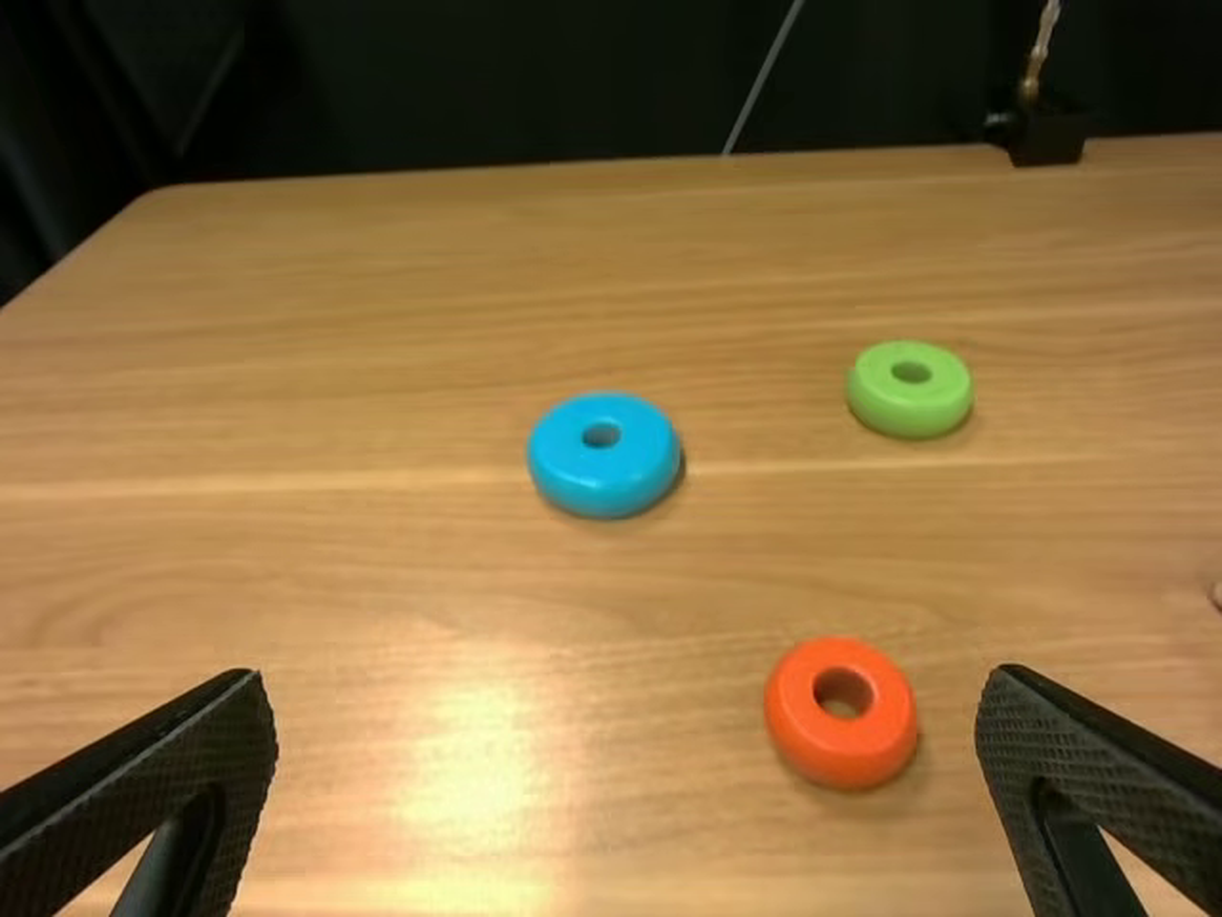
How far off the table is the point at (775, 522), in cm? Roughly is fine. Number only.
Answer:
0
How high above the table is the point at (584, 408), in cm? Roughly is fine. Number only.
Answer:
2
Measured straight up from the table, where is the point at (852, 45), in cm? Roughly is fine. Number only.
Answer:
6
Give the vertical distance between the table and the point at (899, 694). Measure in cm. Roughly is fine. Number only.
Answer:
2
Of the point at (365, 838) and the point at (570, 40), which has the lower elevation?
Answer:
point at (365, 838)
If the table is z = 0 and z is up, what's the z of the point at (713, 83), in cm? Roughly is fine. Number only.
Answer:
3
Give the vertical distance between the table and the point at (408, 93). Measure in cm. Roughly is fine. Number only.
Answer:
4
